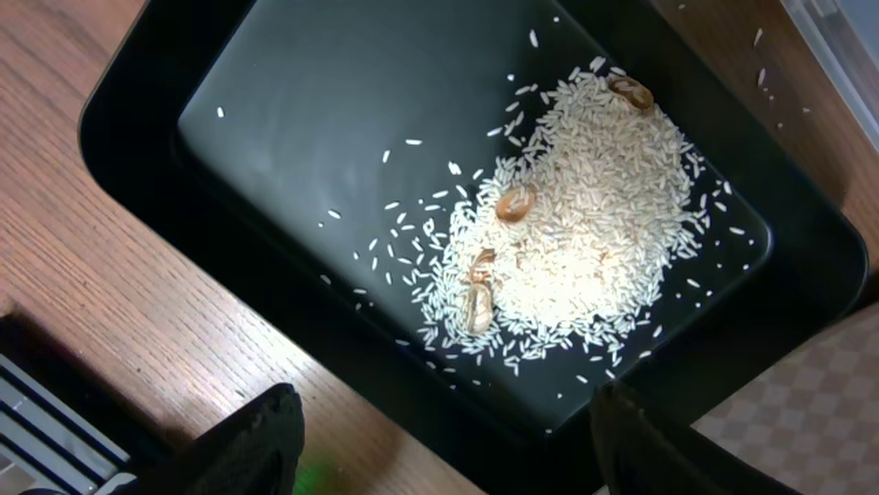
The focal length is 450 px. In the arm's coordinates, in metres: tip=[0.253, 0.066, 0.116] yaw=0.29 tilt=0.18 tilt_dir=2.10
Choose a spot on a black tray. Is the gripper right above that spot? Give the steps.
Black tray: pixel (794, 294)
Going straight down, the gripper lands at: (452, 247)
Error right in the picture ≈ 0.147 m
Error up in the picture ≈ -0.011 m
Picture right, in the arm's axes = (cos(yaw), sin(yaw)) = (cos(0.29), sin(0.29)) = (0.958, 0.286)
Picture up, in the arm's axes = (-sin(yaw), cos(yaw)) = (-0.286, 0.958)
Move = error right × picture right + error up × picture up = 0.147 × (0.958, 0.286) + (-0.011) × (-0.286, 0.958) = (0.144, 0.032) m
New position = tip + move = (0.253, 0.066) + (0.144, 0.032) = (0.397, 0.098) m
Length of the move = √(0.144² + 0.032²) = 0.148 m
Lined up (within 0.02 m)? 0.148 ≥ 0.02, so no
